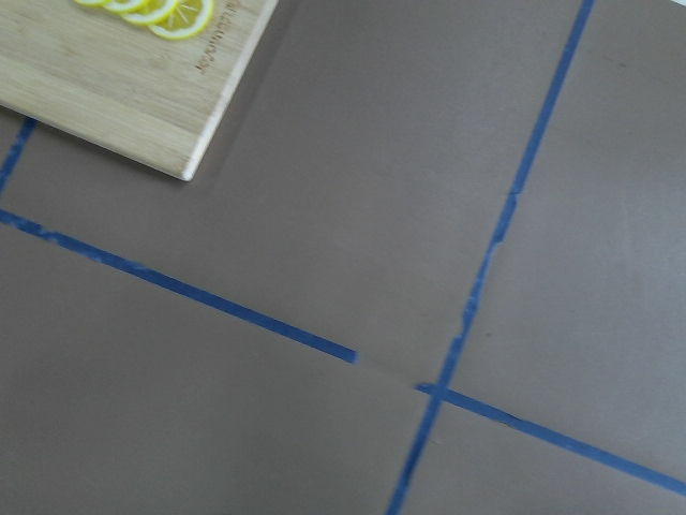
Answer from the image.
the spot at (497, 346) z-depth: 40.3 centimeters.
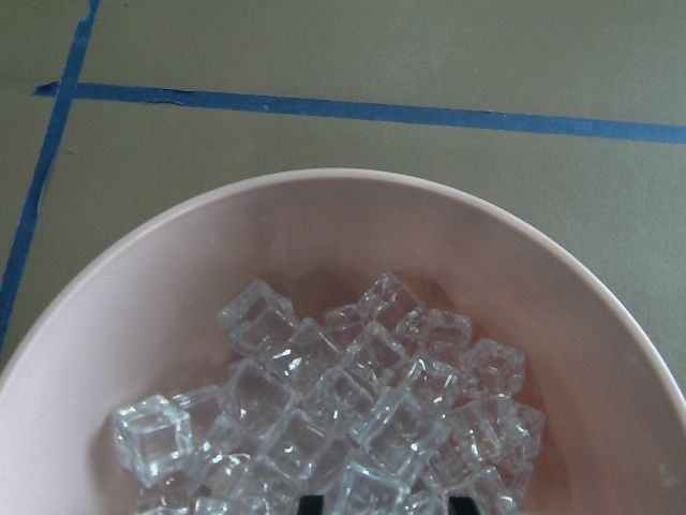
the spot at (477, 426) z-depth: 18.1 centimeters.
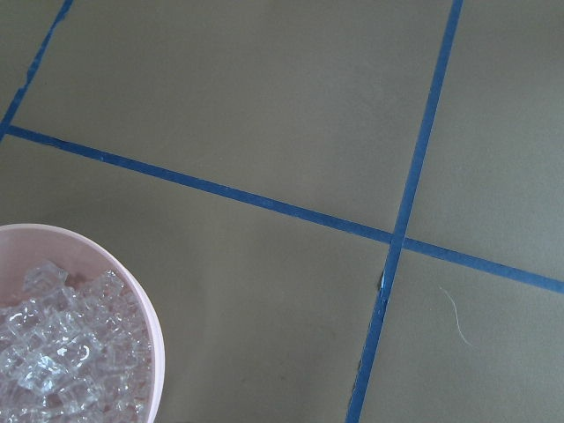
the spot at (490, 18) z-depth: 41.0 centimeters.
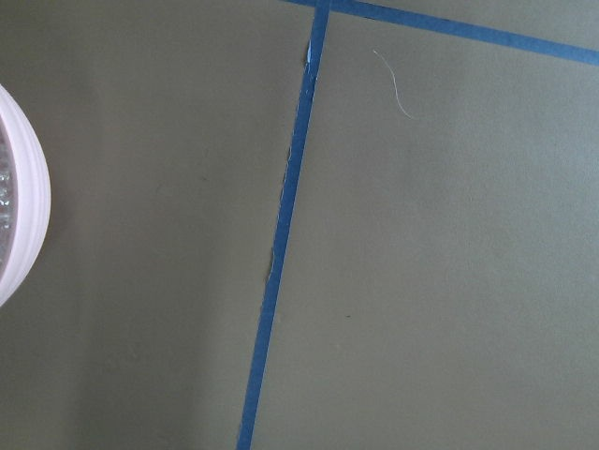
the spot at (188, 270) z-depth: 31.5 centimeters.
